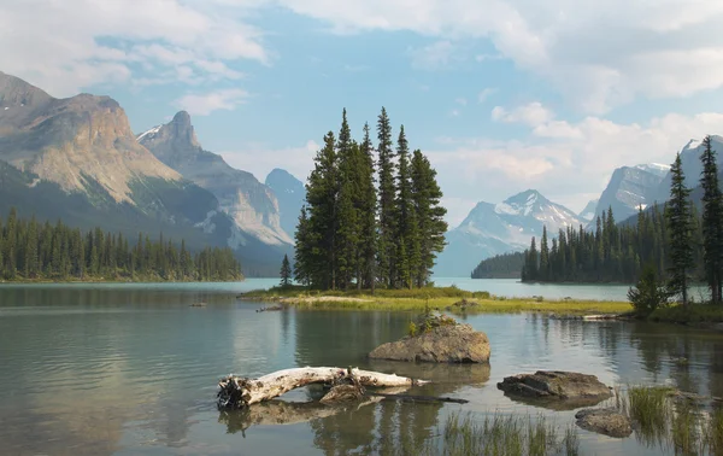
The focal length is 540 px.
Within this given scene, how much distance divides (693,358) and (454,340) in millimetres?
14035

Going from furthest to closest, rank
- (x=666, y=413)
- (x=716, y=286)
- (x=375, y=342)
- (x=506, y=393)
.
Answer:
(x=716, y=286) → (x=375, y=342) → (x=506, y=393) → (x=666, y=413)

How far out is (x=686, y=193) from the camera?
59156 mm

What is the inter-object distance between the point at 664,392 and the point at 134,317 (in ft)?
172

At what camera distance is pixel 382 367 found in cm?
2839

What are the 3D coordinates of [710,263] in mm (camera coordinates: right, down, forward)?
(39631, 4038, 61906)

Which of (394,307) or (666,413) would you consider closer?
(666,413)

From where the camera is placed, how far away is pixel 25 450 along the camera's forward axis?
48.8 ft

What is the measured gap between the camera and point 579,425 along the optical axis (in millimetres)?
17562

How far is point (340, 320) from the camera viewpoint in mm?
54562

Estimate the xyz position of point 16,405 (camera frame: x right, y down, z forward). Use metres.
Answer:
(-12.69, 6.53, 20.03)

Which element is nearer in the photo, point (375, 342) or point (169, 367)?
point (169, 367)

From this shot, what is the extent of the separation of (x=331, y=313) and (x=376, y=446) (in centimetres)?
4887

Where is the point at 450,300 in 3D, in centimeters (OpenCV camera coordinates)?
(1246, 1026, 7669)

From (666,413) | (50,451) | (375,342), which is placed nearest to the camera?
(50,451)

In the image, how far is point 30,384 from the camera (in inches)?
944

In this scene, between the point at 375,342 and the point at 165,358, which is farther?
the point at 375,342

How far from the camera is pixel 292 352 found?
3353cm

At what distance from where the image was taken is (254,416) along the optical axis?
62.3 feet

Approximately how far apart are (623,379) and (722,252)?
4543cm

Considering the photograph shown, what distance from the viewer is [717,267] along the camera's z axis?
200ft

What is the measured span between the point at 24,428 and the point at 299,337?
25.0 m

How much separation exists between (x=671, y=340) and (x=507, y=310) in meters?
28.0
